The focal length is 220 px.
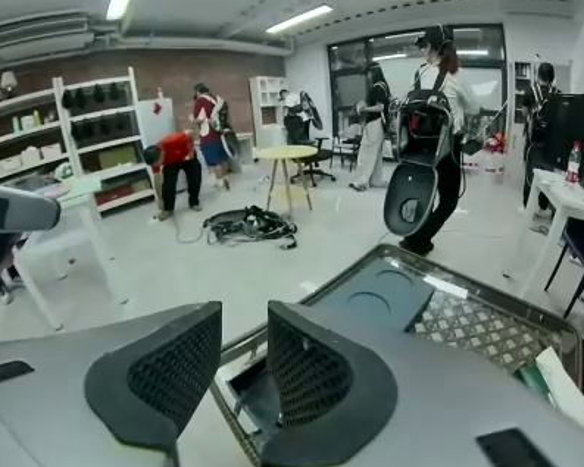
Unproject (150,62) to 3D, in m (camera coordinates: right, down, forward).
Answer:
(-2.144, -2.710, 2.397)

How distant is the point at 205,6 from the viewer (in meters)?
2.021

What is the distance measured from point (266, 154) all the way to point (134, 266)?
1528 mm

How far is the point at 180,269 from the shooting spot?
159.7 centimetres

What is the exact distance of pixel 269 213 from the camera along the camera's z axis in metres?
2.116

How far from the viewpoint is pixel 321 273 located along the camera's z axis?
158.8 centimetres

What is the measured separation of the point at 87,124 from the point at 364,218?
347.8 centimetres

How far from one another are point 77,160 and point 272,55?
4547 mm

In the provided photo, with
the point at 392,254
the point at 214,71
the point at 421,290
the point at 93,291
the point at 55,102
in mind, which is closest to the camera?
the point at 421,290

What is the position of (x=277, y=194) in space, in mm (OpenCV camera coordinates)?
(-145, -399, 2274)

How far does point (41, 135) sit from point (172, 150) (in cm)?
215.5

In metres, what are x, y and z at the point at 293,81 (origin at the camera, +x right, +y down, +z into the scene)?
(0.175, -3.552, 4.550)

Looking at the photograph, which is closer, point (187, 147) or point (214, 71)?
point (187, 147)

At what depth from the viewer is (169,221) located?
7.598ft

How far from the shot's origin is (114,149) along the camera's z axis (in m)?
2.300

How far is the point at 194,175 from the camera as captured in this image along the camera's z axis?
233.4cm

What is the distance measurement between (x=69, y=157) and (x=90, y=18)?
1.946 meters

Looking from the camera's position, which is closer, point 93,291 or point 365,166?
point 93,291

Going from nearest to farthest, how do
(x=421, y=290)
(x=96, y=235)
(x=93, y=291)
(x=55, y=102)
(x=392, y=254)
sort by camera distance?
1. (x=421, y=290)
2. (x=392, y=254)
3. (x=96, y=235)
4. (x=93, y=291)
5. (x=55, y=102)

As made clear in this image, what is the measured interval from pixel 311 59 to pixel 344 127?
172.1 centimetres

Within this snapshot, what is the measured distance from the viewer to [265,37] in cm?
355.8

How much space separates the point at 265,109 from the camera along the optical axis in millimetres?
4366
